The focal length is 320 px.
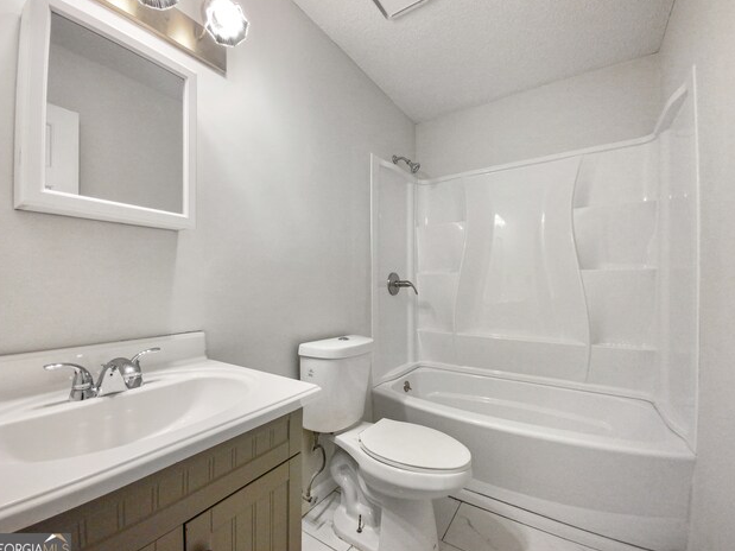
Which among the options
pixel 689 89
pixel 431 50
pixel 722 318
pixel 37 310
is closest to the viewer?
pixel 37 310

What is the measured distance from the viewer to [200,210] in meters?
1.11

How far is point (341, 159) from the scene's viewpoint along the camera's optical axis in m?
1.76

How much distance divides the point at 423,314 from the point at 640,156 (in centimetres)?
165

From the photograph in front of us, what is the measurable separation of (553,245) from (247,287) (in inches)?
73.1

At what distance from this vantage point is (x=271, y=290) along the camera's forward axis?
1359mm

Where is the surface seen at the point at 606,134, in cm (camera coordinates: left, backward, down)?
(-145, -194, -86)

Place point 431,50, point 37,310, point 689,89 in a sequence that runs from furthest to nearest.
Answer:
point 431,50, point 689,89, point 37,310

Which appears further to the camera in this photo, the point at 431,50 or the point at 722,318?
the point at 431,50

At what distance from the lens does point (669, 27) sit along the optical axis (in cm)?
159

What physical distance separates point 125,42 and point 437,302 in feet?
7.12

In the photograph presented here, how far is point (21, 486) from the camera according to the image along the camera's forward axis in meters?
0.41

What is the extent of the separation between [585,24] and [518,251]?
1235mm

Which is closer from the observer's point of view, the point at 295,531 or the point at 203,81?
the point at 295,531

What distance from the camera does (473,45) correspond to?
1745 mm

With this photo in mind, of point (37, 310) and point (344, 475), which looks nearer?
point (37, 310)

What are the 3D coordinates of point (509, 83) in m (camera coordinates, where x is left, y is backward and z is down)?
(-0.94, -2.09, -1.26)

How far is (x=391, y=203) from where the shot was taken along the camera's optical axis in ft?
7.33

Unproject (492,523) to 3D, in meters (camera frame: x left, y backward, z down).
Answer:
(-0.56, -1.43, 1.12)

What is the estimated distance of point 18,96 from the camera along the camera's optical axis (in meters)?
0.74

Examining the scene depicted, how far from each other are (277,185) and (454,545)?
1.70m

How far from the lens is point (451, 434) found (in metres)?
1.61

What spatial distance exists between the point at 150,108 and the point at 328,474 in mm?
1743
